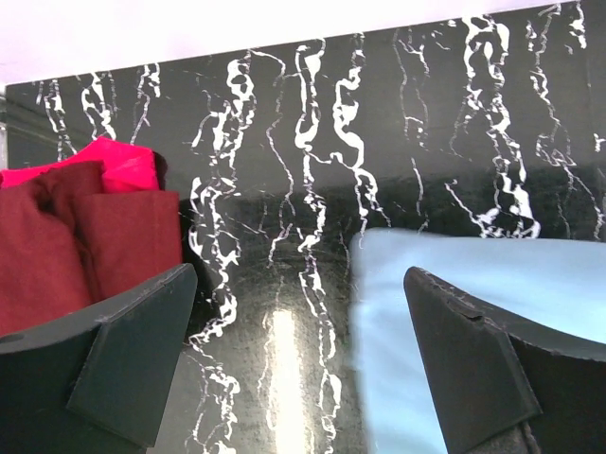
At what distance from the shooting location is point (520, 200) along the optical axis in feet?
1.085

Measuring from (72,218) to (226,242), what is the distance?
0.447 feet

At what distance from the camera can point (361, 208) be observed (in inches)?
13.80

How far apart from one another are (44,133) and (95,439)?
42.7 centimetres

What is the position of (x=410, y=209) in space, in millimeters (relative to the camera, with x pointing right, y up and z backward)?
(99, 20, -344)

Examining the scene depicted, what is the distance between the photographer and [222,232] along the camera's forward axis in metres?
0.368

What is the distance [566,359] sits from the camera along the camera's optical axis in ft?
0.202

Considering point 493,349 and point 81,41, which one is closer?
point 493,349

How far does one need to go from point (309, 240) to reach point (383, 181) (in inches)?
3.54

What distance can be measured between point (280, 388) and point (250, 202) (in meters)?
0.182

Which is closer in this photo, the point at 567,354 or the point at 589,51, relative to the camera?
the point at 567,354

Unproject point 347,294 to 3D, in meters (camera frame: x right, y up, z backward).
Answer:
(0.041, -0.060, -0.348)

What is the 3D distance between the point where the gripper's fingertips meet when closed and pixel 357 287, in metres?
0.207

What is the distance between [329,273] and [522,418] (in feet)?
0.918

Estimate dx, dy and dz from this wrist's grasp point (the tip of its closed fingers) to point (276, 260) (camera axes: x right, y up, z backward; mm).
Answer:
(-25, -10, -210)

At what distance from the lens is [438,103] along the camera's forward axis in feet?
1.132

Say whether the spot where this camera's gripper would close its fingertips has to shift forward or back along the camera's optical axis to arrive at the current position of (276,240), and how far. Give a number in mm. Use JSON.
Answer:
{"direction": "forward", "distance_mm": 211}

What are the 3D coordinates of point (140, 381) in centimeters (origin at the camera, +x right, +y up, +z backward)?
(-4.6, -4.2, -10.2)

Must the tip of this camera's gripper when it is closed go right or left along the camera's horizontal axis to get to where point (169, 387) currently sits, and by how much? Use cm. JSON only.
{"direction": "left", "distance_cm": 4.4}

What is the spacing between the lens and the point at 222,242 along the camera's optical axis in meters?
0.368

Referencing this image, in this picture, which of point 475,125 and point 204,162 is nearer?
point 475,125

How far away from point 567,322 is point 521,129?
0.173 metres

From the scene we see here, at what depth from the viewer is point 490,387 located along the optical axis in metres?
0.085

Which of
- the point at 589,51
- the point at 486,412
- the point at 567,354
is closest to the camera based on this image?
the point at 567,354

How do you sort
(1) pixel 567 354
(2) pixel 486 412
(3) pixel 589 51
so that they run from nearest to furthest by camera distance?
(1) pixel 567 354 → (2) pixel 486 412 → (3) pixel 589 51

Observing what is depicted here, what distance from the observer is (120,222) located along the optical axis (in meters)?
0.332

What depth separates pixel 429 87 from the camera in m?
0.347
